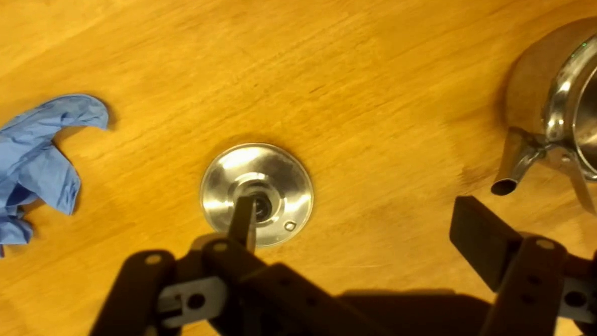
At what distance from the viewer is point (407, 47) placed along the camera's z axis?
287 millimetres

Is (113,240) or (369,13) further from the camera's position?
(113,240)

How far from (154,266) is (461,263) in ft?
1.06

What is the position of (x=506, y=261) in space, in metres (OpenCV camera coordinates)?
(0.071, 0.032, 0.127)

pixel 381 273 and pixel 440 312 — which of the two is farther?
pixel 381 273

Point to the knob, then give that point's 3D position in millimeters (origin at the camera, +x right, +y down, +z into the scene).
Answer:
(264,207), at (-28, 32, 297)

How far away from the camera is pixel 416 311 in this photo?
9.0 cm

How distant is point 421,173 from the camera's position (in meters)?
0.32

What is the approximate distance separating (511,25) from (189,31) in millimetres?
245

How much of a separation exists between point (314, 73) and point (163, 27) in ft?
0.39

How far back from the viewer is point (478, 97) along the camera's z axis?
30.2 centimetres

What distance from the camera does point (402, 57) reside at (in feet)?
0.95

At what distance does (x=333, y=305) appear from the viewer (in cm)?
8.2

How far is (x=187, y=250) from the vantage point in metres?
0.34

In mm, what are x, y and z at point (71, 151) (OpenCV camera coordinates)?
(-188, -14, 301)

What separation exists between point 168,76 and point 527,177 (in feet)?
1.03

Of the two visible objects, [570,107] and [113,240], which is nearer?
[570,107]

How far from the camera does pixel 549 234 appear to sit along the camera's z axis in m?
0.34
